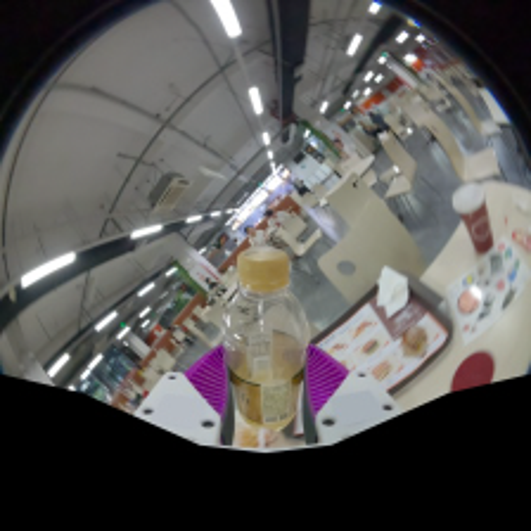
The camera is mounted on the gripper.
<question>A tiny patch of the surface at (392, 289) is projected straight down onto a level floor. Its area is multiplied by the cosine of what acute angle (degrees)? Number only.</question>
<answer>17</answer>
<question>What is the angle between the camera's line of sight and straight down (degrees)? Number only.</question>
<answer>79</answer>
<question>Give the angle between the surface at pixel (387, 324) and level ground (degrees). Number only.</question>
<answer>0</answer>
